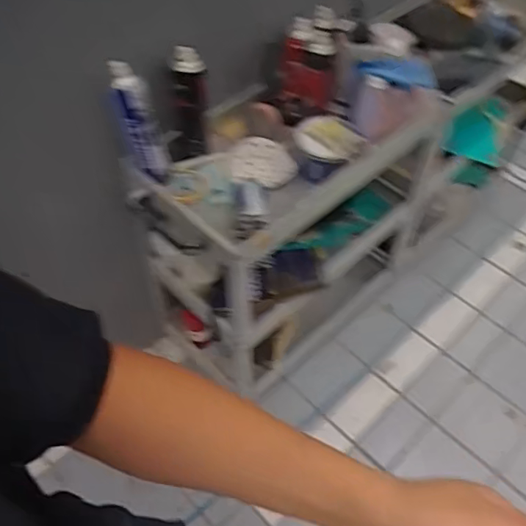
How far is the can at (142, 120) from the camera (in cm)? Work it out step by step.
Endpoints: (121, 61), (156, 180)
Physical size ≈ 22.8 cm
Size in pixels = sqrt((156 - 121)^2 + (180 - 61)^2) = 124 px
Focal length ≈ 550 px
Distance = focal length * physical size / size in pixels = 550 * 22.8 / 124 = 101.1 cm
